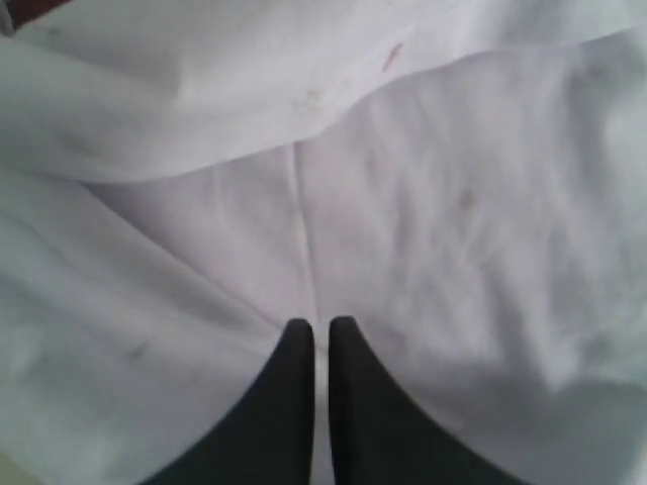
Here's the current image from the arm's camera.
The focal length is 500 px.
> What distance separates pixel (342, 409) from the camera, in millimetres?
83
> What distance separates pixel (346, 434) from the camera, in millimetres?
75
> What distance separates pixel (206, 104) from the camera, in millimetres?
169
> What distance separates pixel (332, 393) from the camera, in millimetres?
97
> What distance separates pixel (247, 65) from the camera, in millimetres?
163
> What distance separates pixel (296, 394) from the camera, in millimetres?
82
